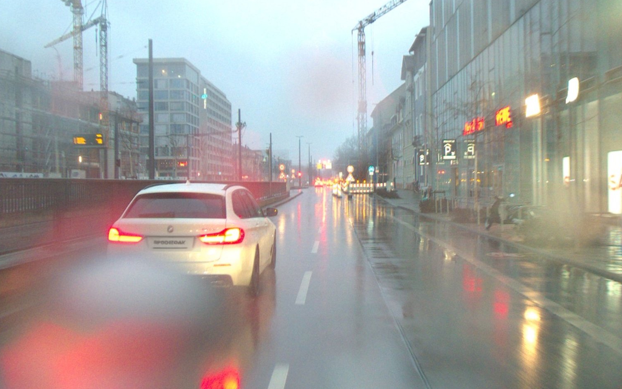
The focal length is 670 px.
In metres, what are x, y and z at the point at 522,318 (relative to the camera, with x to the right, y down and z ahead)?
(2.57, 1.44, 8.08)

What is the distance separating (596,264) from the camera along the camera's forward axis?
12715 millimetres

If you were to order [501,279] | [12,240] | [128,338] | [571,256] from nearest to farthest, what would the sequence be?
[128,338] → [12,240] → [501,279] → [571,256]

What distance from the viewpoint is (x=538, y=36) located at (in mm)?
16741

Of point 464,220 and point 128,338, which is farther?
point 464,220

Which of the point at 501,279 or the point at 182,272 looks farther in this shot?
the point at 501,279

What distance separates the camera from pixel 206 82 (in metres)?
7.41

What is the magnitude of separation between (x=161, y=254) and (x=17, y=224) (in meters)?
2.44

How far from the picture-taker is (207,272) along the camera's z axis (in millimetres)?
7186

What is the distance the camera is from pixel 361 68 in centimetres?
6325

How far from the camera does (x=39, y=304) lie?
7.04 meters

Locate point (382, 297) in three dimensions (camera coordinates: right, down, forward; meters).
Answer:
(6.76, 9.25, 63.27)

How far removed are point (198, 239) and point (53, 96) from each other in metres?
22.3

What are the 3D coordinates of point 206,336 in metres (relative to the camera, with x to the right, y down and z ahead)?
(-1.10, 1.44, 7.13)

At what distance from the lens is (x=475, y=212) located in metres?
26.3

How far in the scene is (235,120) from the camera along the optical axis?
7.30 metres

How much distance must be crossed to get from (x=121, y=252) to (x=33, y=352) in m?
1.28

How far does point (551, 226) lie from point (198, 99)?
37.7 ft

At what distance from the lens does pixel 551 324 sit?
765 centimetres

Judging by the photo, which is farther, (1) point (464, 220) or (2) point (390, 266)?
(2) point (390, 266)

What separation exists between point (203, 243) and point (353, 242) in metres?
57.1

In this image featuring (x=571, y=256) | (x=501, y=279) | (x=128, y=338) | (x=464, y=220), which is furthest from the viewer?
(x=464, y=220)

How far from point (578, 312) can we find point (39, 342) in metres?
6.12
